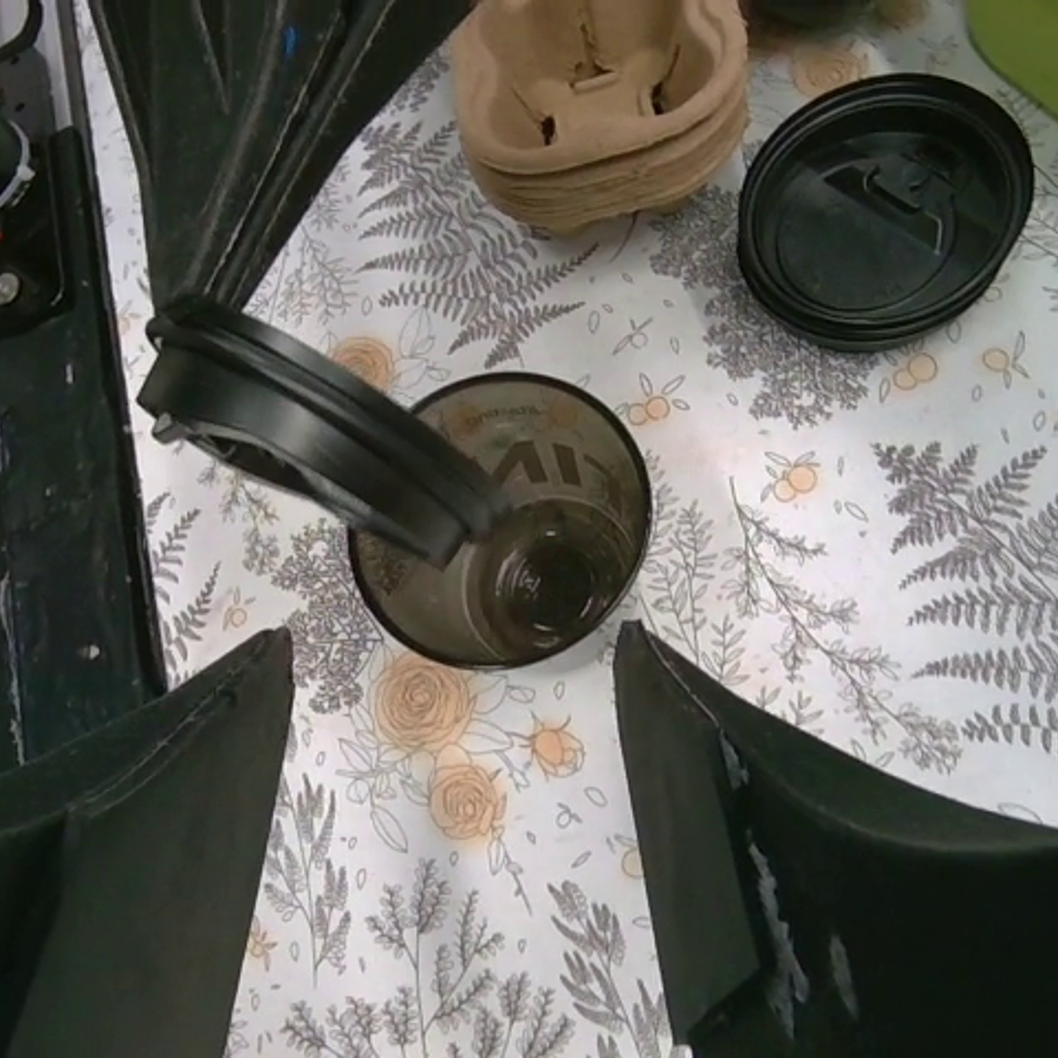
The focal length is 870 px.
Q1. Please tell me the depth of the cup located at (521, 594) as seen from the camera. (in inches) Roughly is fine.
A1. 13in

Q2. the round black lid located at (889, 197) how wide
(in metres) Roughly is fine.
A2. 0.09m

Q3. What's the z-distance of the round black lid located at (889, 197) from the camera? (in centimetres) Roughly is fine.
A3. 30cm

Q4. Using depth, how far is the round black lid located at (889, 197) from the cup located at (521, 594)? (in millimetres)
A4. 193mm

